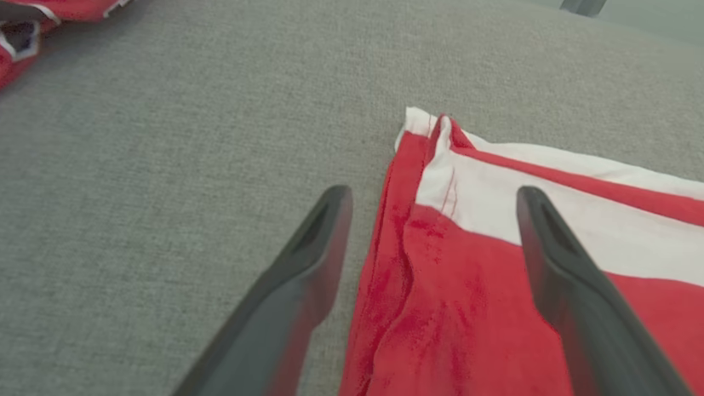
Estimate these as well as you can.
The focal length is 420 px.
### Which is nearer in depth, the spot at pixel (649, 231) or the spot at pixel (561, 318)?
the spot at pixel (561, 318)

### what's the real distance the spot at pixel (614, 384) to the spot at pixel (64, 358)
5.8 inches

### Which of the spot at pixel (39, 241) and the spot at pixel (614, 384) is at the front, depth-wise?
the spot at pixel (614, 384)

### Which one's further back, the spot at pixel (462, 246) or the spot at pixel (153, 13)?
the spot at pixel (153, 13)

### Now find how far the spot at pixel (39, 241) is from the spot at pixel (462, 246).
5.8 inches

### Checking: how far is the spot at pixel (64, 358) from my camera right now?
5.3 inches

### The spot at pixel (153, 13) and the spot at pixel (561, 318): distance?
9.9 inches

